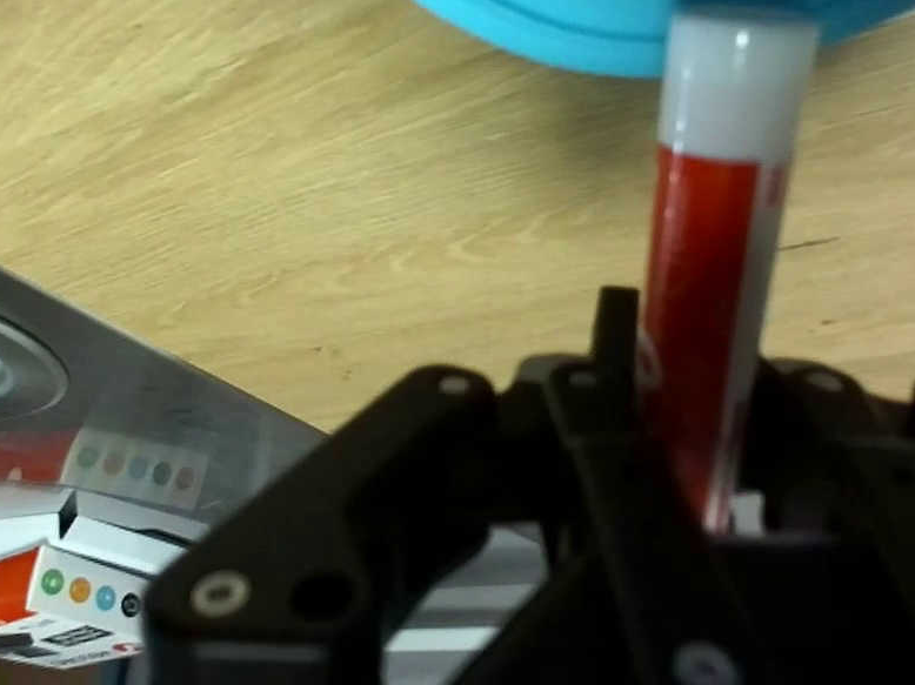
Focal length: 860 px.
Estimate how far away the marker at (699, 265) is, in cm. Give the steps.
Actual size ~ 1.7 cm
Edges: (650, 256), (769, 278)
Size in the image = sqrt((769 - 650)**2 + (278 - 256)**2) = 121 px
Depth = focal length * actual size / size in the image = 860 * 1.7 / 121 = 12.1 cm
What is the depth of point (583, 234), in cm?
31.2
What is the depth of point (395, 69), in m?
0.242
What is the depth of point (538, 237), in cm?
31.4
